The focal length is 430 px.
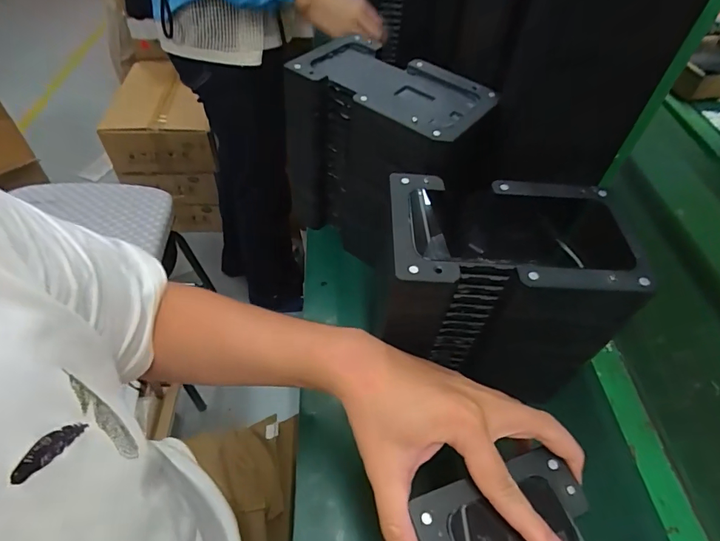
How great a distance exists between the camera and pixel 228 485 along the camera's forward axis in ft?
1.62

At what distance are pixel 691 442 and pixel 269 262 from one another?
129.9 centimetres

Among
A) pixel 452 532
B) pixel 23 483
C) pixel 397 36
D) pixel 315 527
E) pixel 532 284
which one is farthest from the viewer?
pixel 397 36

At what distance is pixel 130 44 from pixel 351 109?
1532mm

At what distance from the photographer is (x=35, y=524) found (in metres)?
0.18

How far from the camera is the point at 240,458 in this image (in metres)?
0.51

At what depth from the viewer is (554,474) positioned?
0.28 meters

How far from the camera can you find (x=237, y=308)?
0.37 metres

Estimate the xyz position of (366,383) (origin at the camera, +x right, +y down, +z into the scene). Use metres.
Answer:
(0.004, 0.077, 0.295)

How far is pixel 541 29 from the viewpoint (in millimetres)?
355

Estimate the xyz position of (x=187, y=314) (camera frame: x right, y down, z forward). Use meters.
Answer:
(-0.146, 0.037, 0.362)

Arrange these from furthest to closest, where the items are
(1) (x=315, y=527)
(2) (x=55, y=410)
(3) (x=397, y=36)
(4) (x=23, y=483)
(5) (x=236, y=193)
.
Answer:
(5) (x=236, y=193) > (3) (x=397, y=36) > (1) (x=315, y=527) > (2) (x=55, y=410) > (4) (x=23, y=483)

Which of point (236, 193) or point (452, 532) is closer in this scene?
point (452, 532)

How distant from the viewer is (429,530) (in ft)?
0.84

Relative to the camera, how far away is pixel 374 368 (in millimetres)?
299

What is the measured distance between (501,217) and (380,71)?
0.20 metres

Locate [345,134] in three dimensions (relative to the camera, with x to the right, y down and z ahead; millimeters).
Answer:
(-16, -142, 450)

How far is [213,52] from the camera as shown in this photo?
0.71 meters

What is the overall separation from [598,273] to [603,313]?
0.03m

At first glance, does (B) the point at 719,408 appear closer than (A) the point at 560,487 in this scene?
No

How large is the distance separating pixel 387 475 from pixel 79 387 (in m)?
0.18

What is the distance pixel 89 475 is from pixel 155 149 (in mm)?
1238
